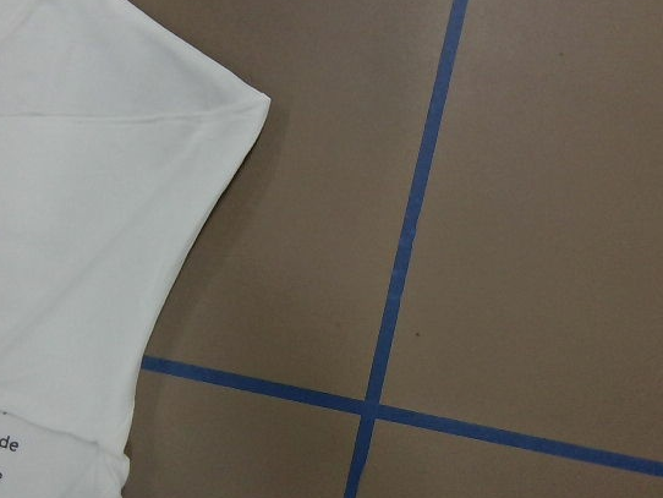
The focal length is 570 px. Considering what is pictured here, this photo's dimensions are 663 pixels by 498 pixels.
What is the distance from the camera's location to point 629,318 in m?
0.392

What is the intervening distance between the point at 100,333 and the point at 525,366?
28.9 centimetres

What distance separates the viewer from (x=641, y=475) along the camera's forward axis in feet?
1.285

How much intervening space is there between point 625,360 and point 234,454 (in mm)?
276

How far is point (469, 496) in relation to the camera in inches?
15.33

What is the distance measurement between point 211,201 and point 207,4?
5.38 inches

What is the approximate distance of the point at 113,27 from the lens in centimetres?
38.6

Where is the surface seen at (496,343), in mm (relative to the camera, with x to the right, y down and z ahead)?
(113, 65, 390)

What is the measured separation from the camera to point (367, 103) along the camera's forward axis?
389 mm

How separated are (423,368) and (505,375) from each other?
5.6cm

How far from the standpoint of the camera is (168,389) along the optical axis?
38.6cm

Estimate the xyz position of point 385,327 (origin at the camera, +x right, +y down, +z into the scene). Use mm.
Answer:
(37, 54, 389)

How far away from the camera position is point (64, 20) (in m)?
0.385

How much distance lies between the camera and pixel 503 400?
390 millimetres

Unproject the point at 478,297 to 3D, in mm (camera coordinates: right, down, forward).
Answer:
(101, 34, 390)

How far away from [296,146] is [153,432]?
0.720ft

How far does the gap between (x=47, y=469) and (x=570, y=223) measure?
39.0 centimetres

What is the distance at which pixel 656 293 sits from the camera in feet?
1.287
